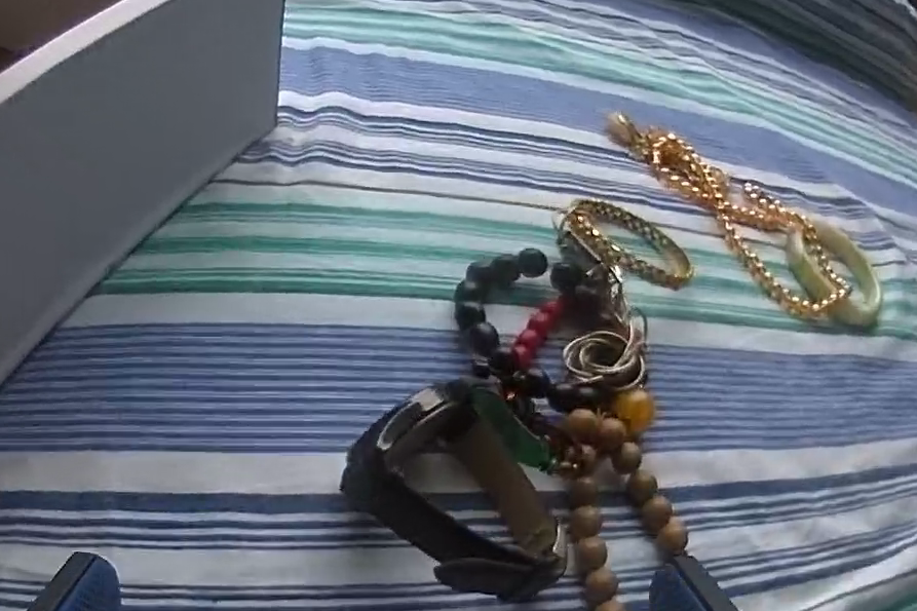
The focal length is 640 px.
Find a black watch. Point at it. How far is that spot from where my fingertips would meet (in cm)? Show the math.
Where the fingertips would meet: at (379, 546), depth ≈ 13.1 cm
Black watch: at (446, 416), depth ≈ 19.1 cm
Forward = object depth - fingertip depth = 19.1 - 13.1 = 6.0 cm
Right of the fingertips ≈ 2.0 cm
Down from the fingertips ≈ -2.4 cm
Straight-line distance = sqrt(forward^2 + right^2 + down^2) = sqrt(6.0^2 + 2.0^2 + (-2.4)^2) = 6.8 cm
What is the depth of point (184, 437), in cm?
20.7
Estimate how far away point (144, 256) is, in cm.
24.6
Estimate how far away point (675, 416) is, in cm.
24.2
